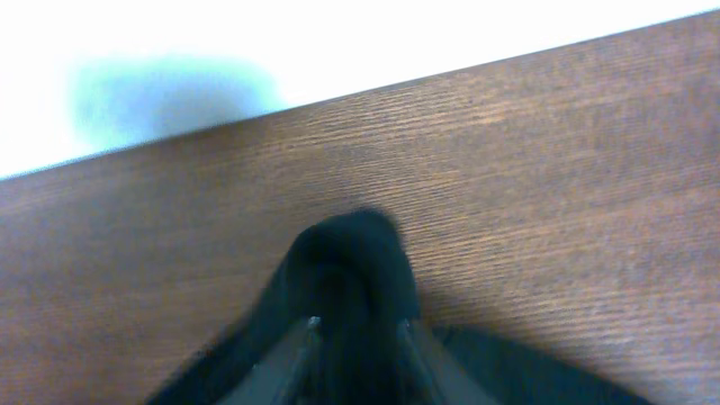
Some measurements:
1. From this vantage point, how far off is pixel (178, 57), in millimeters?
205 mm
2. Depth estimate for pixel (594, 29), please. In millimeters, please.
171 mm
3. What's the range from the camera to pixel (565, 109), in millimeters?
164 mm
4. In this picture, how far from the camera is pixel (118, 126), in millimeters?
216 mm
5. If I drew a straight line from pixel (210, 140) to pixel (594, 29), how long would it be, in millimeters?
202 mm
